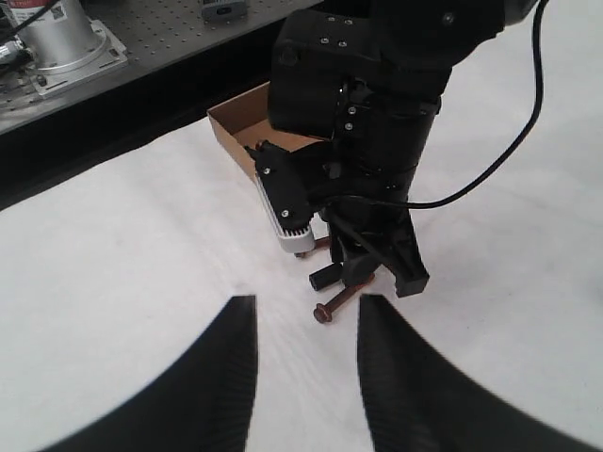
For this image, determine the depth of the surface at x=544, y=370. 15.4 in
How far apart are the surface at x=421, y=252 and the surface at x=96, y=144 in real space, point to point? 18.2 in
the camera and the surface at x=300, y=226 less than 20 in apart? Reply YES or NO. YES
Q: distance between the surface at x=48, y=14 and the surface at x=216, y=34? 8.6 in
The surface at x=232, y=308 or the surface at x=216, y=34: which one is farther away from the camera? the surface at x=216, y=34
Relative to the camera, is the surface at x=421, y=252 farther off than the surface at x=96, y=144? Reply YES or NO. NO
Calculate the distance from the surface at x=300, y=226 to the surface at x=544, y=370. 9.9 in
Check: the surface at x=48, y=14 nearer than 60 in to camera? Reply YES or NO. YES
